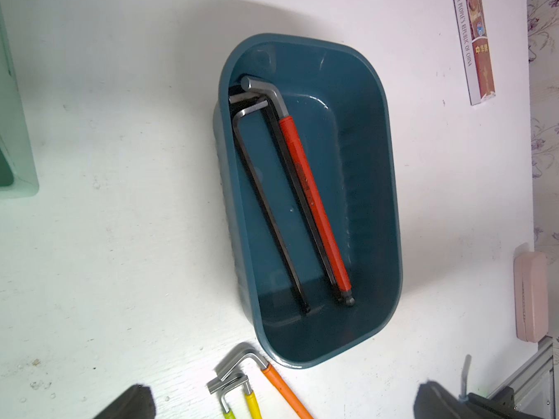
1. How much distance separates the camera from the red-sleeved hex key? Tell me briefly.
28.9 cm.
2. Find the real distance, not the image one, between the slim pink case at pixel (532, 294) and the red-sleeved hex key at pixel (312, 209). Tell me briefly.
~51.9 cm
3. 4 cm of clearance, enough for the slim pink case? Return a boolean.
false
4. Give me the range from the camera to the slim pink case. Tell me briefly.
Estimated at 52.9 cm.
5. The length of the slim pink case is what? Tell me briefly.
It comes to about 17.0 cm.
